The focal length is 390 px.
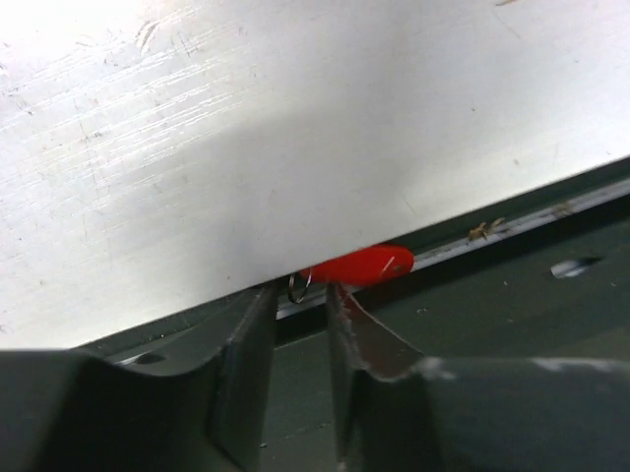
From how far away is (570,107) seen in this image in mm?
106

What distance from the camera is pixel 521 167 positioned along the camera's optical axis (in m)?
0.116

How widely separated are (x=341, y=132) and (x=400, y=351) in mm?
56

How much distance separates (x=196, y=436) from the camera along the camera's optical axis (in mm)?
61

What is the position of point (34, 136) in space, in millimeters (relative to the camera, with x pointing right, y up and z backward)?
(-65, 24, -89)

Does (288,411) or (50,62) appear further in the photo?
(288,411)

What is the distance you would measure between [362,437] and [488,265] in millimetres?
103

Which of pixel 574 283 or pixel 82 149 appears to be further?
pixel 574 283

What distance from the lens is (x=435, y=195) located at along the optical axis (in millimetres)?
117

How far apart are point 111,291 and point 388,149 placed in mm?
93

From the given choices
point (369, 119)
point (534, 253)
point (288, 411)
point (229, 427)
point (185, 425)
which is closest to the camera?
point (185, 425)

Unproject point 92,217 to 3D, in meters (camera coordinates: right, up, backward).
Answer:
(-0.060, 0.006, -0.104)

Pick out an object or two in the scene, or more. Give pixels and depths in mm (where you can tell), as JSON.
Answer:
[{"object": "small silver ring", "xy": [298, 288]}, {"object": "red oval tag", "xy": [360, 265], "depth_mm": 136}]

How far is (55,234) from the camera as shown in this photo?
4.12 inches

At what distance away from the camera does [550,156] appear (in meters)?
0.115

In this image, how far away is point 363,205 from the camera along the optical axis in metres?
0.115

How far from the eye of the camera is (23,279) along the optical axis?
11.2 centimetres
